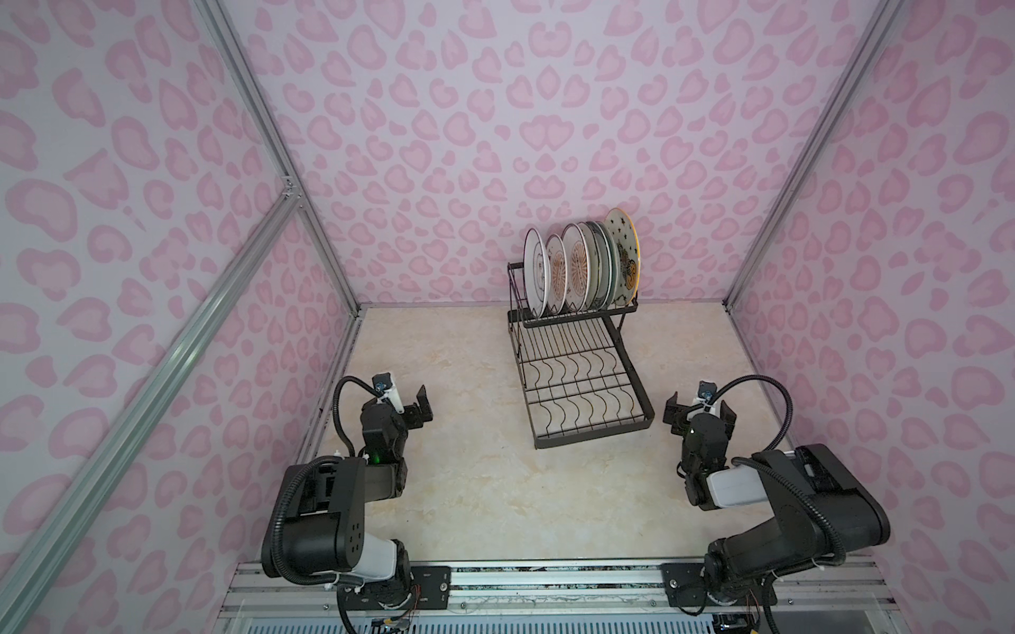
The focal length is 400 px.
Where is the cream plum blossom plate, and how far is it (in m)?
(592, 296), 0.837 m
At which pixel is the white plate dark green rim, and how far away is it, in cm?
(605, 292), 84.0 cm
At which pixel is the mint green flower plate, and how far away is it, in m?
(606, 294), 0.841 m
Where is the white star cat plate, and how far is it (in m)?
(629, 270), 0.868 m
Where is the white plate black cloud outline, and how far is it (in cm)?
(533, 277), 94.7 cm
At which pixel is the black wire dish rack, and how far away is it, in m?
(582, 380), 1.030 m
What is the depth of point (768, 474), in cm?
50.2
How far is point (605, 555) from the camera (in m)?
0.788
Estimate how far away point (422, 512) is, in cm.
84.4
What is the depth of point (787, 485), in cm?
47.5
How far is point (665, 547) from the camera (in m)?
0.804
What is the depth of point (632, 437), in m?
0.942
